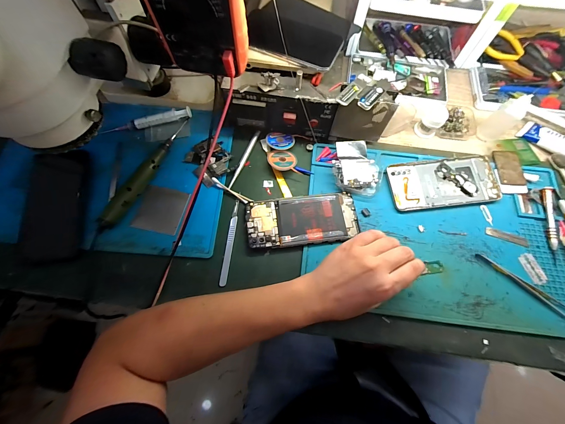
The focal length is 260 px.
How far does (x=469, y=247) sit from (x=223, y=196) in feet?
1.181

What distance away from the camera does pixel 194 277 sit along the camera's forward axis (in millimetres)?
346

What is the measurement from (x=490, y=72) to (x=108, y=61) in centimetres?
62.9

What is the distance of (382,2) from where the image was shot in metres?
0.429

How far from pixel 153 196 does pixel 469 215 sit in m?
0.467

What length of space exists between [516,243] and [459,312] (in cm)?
13.9

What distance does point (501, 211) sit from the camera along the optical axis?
38.5 centimetres

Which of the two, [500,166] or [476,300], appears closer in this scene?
[476,300]

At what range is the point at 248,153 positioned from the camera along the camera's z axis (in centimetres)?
41.6

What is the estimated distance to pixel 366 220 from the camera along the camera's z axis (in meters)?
0.377

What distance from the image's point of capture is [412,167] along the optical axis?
404 mm

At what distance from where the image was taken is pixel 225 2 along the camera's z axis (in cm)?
22.1

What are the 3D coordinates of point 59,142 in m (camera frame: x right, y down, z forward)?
(-0.234, -0.073, 0.273)

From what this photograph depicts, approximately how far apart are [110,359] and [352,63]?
1.895 ft

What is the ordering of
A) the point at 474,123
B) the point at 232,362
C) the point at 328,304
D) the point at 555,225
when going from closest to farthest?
the point at 328,304 → the point at 555,225 → the point at 474,123 → the point at 232,362

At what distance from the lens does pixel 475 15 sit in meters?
0.424

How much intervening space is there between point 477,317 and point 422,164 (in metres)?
0.224

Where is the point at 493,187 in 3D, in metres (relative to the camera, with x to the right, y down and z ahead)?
(0.321, -0.037, 0.395)

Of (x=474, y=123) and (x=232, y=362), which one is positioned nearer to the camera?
(x=474, y=123)

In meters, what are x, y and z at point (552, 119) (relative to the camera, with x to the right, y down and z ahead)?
(0.442, -0.152, 0.424)

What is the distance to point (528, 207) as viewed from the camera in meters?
0.388

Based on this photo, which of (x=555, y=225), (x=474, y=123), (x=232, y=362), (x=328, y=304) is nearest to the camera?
(x=328, y=304)

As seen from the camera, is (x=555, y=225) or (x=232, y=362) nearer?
(x=555, y=225)
